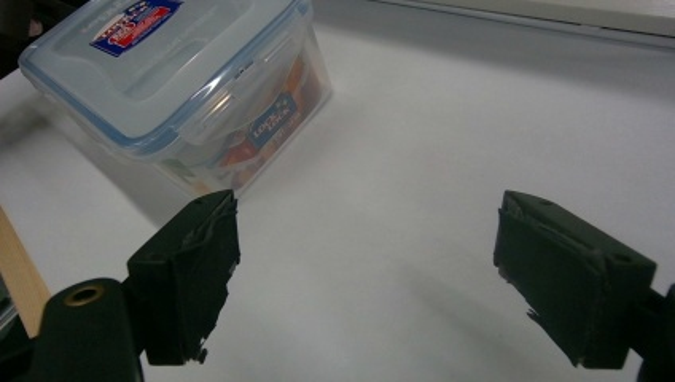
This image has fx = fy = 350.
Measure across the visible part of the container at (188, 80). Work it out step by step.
True size: about 15.3 cm
Edges: (48, 97), (327, 97)
Size in pixels = 327 - 48 = 279 px
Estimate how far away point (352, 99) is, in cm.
21.5
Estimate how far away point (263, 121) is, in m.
0.183
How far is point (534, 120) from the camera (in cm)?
17.5
